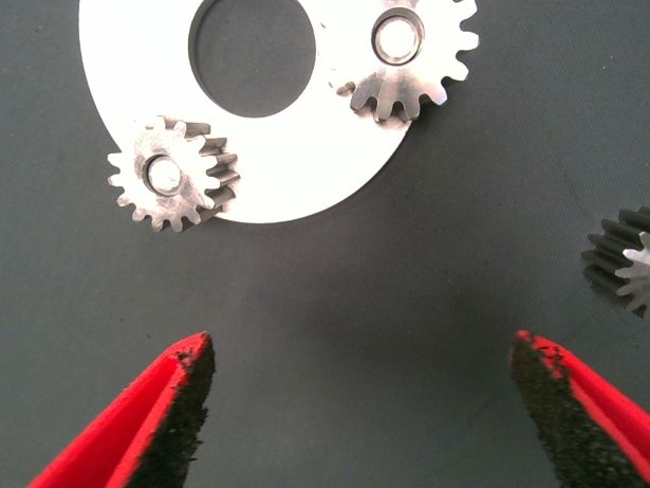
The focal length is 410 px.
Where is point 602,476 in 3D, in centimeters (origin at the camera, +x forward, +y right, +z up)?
(6.7, 4.6, -3.9)

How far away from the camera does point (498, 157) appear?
0.572 ft

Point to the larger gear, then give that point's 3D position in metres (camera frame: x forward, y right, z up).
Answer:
(407, 53), at (0.132, 0.027, 0.063)

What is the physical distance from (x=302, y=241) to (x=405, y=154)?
6.0 cm

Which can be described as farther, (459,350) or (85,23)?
(459,350)

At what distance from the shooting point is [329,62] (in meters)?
0.134

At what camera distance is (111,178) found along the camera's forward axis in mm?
149

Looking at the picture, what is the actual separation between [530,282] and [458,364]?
0.174 ft

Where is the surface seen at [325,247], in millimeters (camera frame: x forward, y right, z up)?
(188, 0, -1)

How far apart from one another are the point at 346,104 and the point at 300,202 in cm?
4.5

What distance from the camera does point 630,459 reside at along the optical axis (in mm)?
63

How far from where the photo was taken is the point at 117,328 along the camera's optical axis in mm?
203

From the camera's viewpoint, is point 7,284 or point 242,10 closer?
point 242,10

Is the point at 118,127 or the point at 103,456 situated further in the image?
the point at 118,127

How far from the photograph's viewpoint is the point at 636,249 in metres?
0.159

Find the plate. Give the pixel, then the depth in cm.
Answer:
[338,149], 16.9 cm

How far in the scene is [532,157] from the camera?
17.4 cm

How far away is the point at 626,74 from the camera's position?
0.538 feet

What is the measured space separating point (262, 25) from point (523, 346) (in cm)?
15.1
